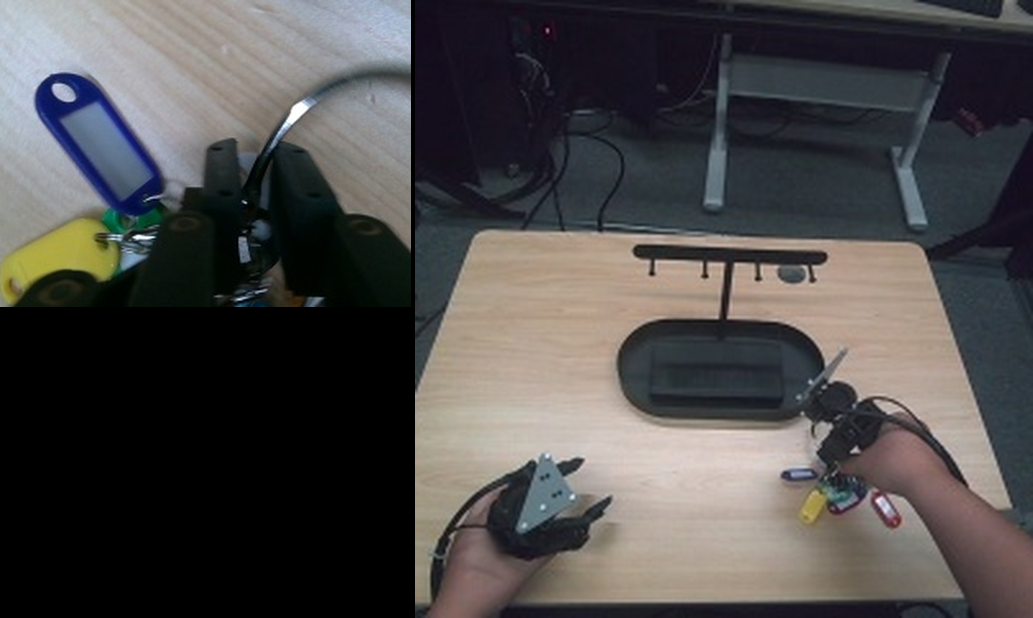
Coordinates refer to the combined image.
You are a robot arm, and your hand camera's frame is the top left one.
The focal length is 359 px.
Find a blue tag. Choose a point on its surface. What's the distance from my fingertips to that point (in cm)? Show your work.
Where the fingertips would meet: at (253, 178), depth ≈ 11.2 cm
Blue tag: at (99, 143), depth ≈ 10.4 cm
Forward = object depth - fingertip depth = 10.4 - 11.2 = -0.8 cm
Right of the fingertips ≈ -4.5 cm
Down from the fingertips ≈ -1.1 cm
Straight-line distance = √(forward² + right² + down²) = √((-0.8)² + (-4.5)² + (-1.1)²) = 4.7 cm
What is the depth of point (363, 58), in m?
0.110
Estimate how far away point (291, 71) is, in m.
0.111
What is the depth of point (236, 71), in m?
0.111
